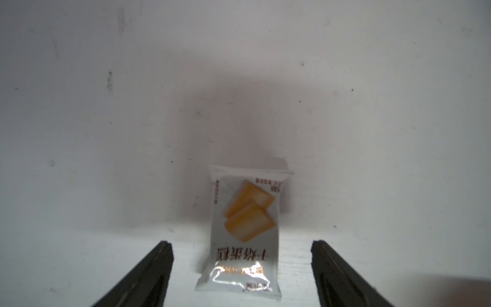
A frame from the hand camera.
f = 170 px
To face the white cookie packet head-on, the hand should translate 1 millimeter to the left and 16 millimeters down.
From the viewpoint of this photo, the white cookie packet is 101 millimeters away.
